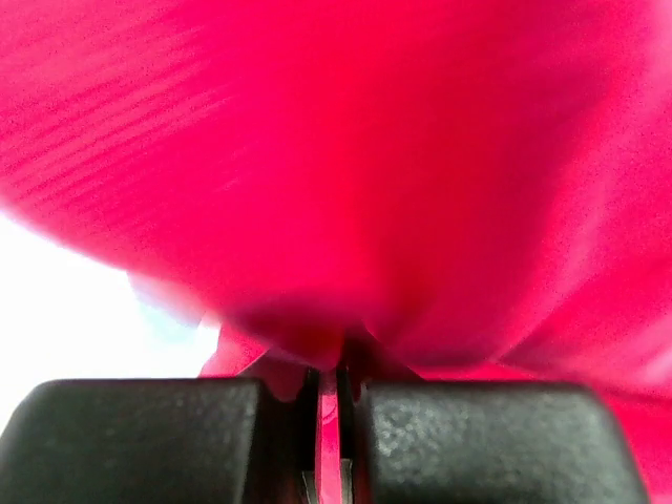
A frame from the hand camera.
d_depth(the surface at x=60, y=341, the surface at x=437, y=477): 58.8 cm
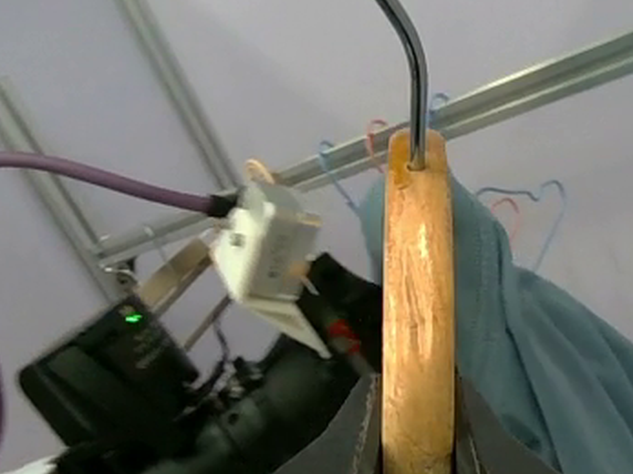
d_depth(the surface at x=528, y=225, the surface at x=272, y=372): 61.1 cm
